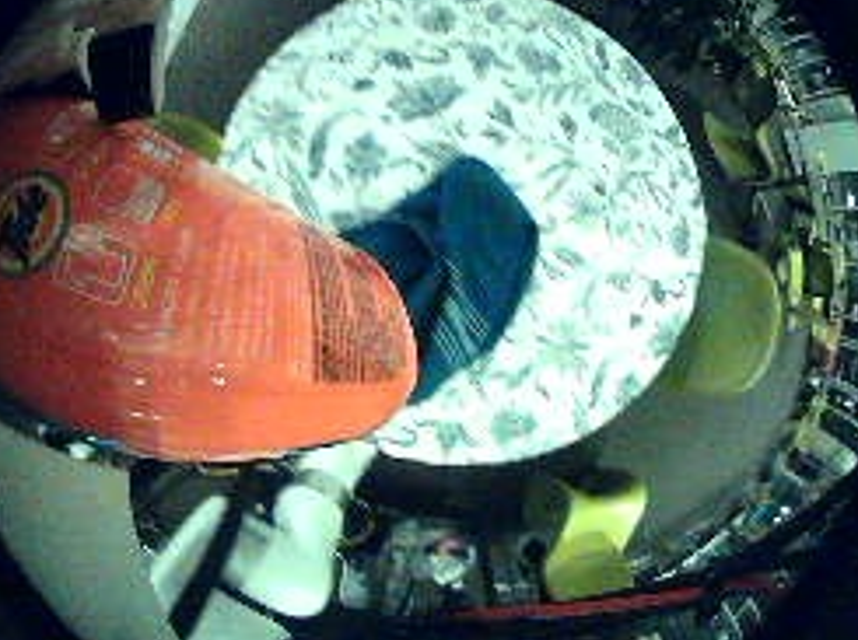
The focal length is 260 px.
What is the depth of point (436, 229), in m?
0.308
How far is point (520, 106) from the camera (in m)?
0.348
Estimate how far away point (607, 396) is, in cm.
38.8
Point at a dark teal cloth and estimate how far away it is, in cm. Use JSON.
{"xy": [453, 246], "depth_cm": 29.6}
